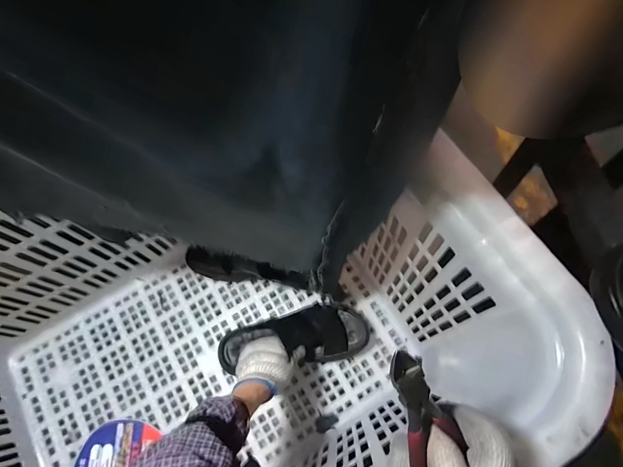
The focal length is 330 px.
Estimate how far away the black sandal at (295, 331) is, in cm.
62.6
